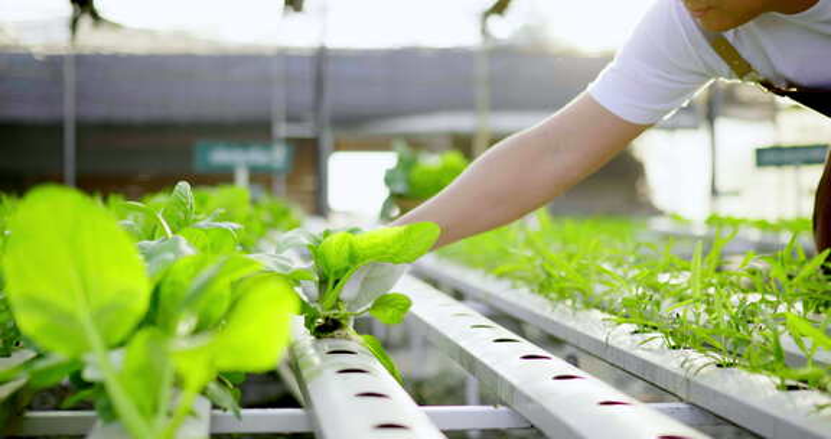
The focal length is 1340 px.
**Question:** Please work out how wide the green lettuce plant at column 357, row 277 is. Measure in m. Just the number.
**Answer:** 0.23

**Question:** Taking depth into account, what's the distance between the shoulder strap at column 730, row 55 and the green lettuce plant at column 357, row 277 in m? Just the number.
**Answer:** 0.75

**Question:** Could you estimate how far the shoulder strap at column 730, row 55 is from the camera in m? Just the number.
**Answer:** 2.21

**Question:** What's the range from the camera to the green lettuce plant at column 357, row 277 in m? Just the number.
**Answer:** 1.95

